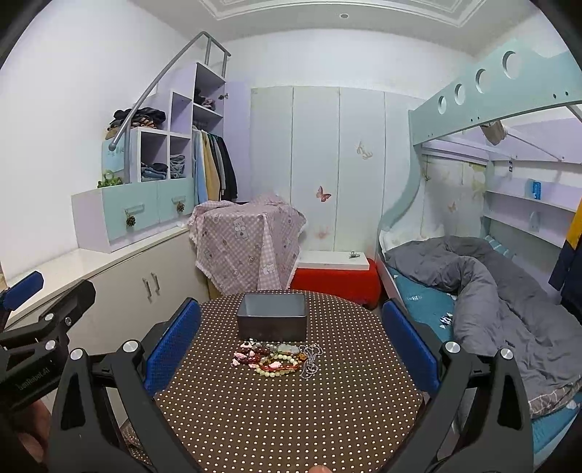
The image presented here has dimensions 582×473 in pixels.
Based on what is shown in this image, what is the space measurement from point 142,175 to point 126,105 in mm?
642

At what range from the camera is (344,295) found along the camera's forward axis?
65.23 inches

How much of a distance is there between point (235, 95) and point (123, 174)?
1.233 metres

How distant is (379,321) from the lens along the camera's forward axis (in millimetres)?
486

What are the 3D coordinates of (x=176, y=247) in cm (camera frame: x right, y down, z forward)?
(-61.4, 5.7, 110.8)

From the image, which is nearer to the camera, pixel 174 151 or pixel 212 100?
pixel 174 151

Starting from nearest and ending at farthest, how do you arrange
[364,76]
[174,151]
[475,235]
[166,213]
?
[166,213] < [174,151] < [364,76] < [475,235]

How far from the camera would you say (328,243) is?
1944 mm

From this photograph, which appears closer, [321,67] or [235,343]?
[235,343]

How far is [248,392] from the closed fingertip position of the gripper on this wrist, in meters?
0.290

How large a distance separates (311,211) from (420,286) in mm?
1079

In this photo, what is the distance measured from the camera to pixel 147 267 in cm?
88.3

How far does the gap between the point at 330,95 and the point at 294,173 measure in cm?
75.9

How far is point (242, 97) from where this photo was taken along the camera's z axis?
64.28 inches

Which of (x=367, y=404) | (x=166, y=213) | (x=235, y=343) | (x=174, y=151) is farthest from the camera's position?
(x=174, y=151)

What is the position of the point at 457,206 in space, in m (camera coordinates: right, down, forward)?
(1.539, -0.280, 1.631)

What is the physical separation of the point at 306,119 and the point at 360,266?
1268 millimetres

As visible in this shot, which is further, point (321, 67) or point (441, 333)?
point (321, 67)

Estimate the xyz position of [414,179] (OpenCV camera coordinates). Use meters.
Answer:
(1.058, -0.485, 1.649)

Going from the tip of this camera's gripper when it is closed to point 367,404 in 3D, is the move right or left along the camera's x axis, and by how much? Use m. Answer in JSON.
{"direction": "right", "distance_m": 0.122}

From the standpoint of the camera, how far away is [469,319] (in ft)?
1.939

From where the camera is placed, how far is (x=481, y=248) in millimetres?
1201

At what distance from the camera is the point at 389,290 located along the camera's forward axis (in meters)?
1.375

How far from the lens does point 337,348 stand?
0.412 metres

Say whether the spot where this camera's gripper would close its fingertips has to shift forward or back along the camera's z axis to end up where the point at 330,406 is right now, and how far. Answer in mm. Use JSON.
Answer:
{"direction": "forward", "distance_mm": 144}

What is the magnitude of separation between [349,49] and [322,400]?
7.610ft

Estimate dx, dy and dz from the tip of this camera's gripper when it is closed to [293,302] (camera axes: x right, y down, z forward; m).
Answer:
(0.008, 0.104, 0.347)
